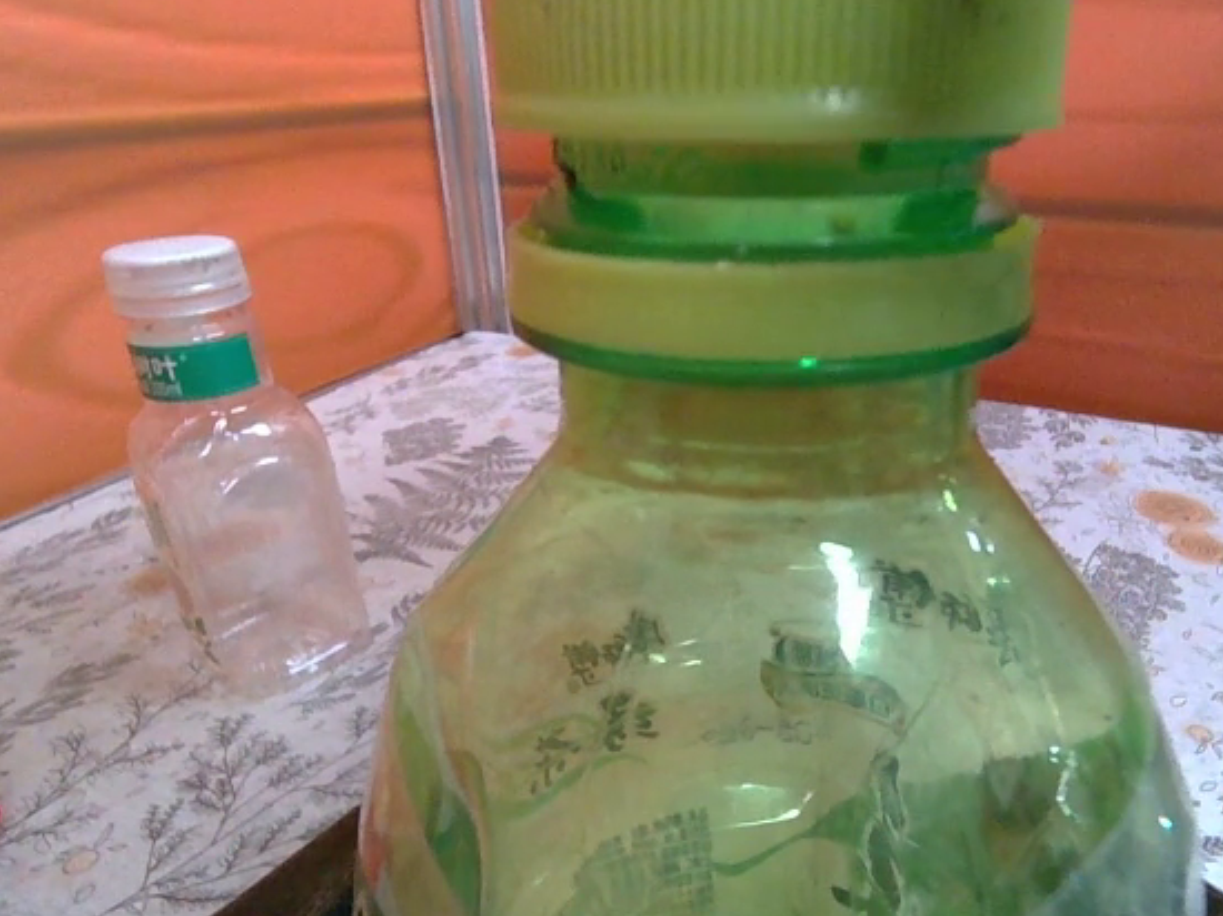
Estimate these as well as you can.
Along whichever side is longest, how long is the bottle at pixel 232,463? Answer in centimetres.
approx. 16.3 cm
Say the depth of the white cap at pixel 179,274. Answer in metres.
approx. 0.269 m
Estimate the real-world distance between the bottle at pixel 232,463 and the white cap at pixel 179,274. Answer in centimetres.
approx. 6.3 cm
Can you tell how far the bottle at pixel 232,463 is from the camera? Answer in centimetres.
approx. 29.3 cm
